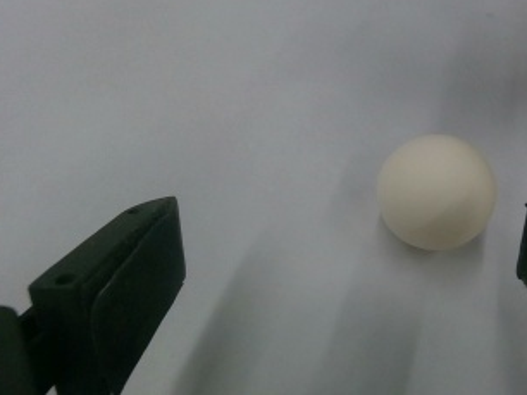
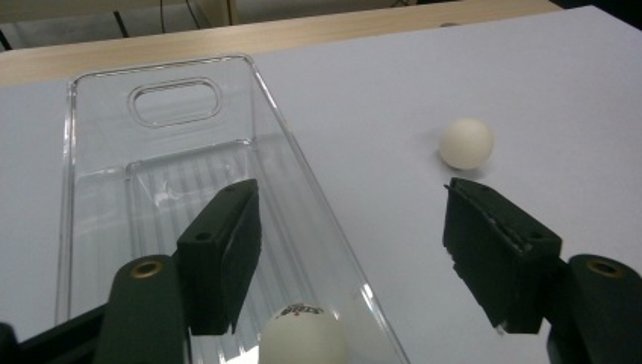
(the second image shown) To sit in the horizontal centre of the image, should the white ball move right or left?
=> Left.
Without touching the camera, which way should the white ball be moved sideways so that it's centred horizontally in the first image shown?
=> Left.
